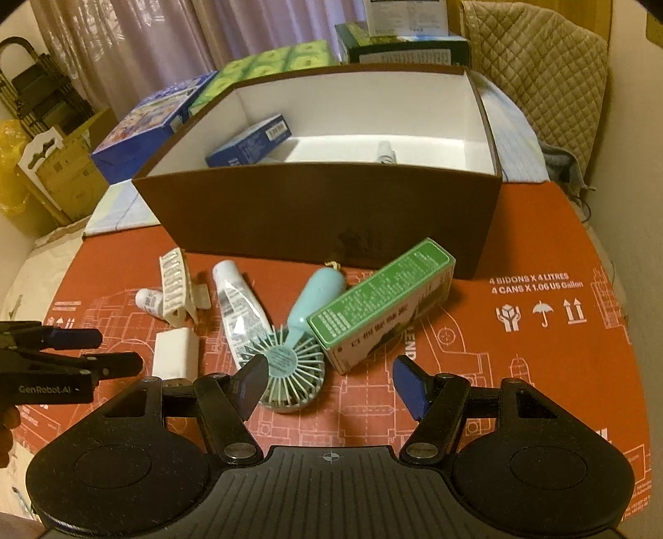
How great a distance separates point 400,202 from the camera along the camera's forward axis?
0.209 metres

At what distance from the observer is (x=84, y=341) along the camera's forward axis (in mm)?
202

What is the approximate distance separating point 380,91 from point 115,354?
0.411 meters

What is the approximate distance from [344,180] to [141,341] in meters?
0.270

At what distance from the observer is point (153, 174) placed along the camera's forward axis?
0.928 feet

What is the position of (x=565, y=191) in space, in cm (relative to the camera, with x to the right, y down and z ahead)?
(67.9, -27.5, 67.9)

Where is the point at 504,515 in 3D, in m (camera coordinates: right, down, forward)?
(0.029, 0.038, 0.035)

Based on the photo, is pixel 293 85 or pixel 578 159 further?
pixel 578 159

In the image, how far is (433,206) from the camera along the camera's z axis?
0.667ft

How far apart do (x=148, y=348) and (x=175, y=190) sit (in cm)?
16.6

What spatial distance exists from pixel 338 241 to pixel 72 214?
145.0cm

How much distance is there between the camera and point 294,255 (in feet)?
0.982

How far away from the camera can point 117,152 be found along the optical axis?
45.4 cm

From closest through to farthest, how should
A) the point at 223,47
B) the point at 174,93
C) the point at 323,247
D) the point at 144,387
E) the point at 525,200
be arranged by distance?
the point at 144,387, the point at 323,247, the point at 525,200, the point at 174,93, the point at 223,47

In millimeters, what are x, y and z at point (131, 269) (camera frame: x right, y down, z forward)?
(-274, -23, 362)

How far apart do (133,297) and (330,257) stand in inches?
9.96

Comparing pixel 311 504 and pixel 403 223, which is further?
pixel 403 223

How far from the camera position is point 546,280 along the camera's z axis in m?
0.245

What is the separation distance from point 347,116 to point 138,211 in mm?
363

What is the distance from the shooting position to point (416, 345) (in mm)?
240

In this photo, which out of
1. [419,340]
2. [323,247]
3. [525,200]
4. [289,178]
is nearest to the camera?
[289,178]

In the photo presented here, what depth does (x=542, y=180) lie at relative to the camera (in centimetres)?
31.4
